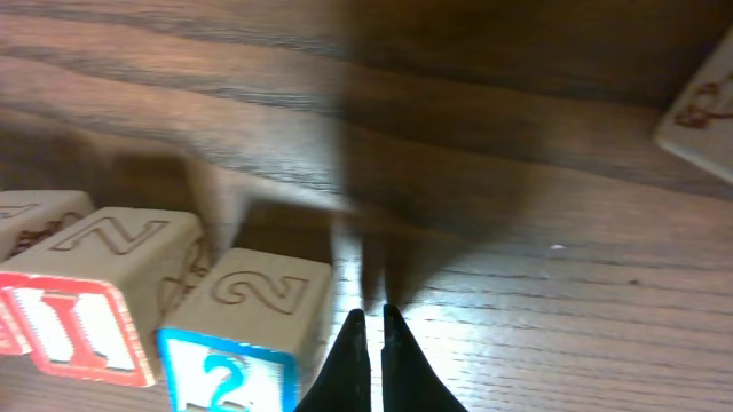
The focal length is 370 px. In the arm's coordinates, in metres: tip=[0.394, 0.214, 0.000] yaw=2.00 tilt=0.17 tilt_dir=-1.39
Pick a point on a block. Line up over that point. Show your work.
Block: pixel (245, 332)
Where the gripper would land: (367, 317)
Offset right in the image ≈ -0.021 m
Offset up in the image ≈ 0.016 m (as if seen from straight overhead; perspective puts the point's pixel below the landing spot)
Image right, in the arm's axes = (cos(yaw), sin(yaw)) = (cos(2.00), sin(2.00)) = (-0.416, 0.909)
Image up, in the arm's axes = (-sin(yaw), cos(yaw)) = (-0.909, -0.416)
Move = offset right × image right + offset up × image up = -0.021 × (-0.416, 0.909) + 0.016 × (-0.909, -0.416) = (-0.006, -0.026) m
Target = tip + move = (0.394, 0.214) + (-0.006, -0.026) = (0.388, 0.188) m
Distance to move = √((-0.006)² + (-0.026)²) = 0.027 m
Lined up before moving (within 0.02 m)? 0.027 ≥ 0.02, so no
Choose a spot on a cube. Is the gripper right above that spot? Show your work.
Cube: pixel (39, 212)
Where the gripper would land: (367, 317)
Offset right in the image ≈ -0.079 m
Offset up in the image ≈ 0.033 m
Image right, in the arm's axes = (cos(yaw), sin(yaw)) = (cos(2.00), sin(2.00)) = (-0.416, 0.909)
Image up, in the arm's axes = (-sin(yaw), cos(yaw)) = (-0.909, -0.416)
Move = offset right × image right + offset up × image up = -0.079 × (-0.416, 0.909) + 0.033 × (-0.909, -0.416) = (0.003, -0.086) m
Target = tip + move = (0.394, 0.214) + (0.003, -0.086) = (0.397, 0.128) m
Distance to move = √(0.003² + (-0.086)²) = 0.086 m
Lined up (within 0.02 m)? 0.086 ≥ 0.02, so no
